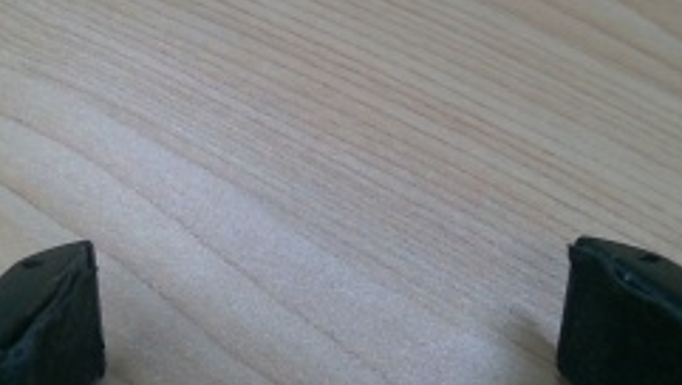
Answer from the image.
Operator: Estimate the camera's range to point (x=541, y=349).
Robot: 10.7cm
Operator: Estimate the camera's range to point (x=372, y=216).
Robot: 11.8cm
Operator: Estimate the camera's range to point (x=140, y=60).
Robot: 13.4cm
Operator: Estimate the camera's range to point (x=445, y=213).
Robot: 12.0cm
